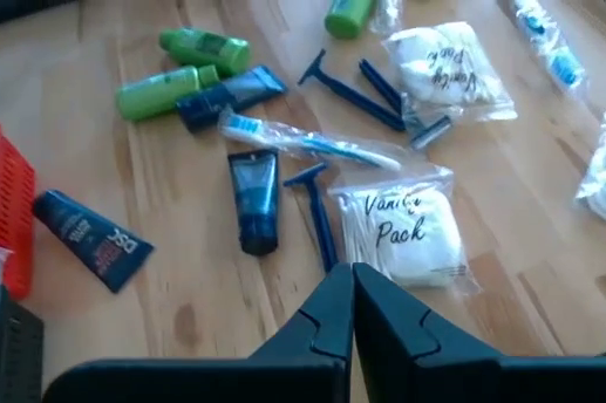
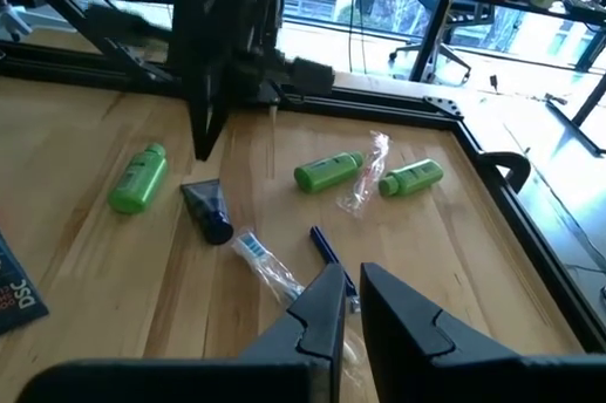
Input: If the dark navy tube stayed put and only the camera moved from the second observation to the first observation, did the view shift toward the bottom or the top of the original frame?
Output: the bottom
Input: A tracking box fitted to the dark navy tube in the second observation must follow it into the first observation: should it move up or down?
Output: up
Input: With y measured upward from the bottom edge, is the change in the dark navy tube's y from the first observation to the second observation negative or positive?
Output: negative
